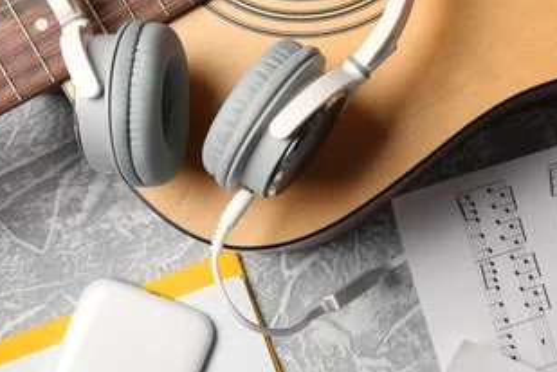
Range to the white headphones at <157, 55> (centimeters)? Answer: approximately 67.9 centimeters
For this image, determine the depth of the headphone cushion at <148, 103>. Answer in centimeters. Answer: approximately 67.6 centimeters
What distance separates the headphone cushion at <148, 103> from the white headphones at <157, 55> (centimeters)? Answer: approximately 2.2 centimeters
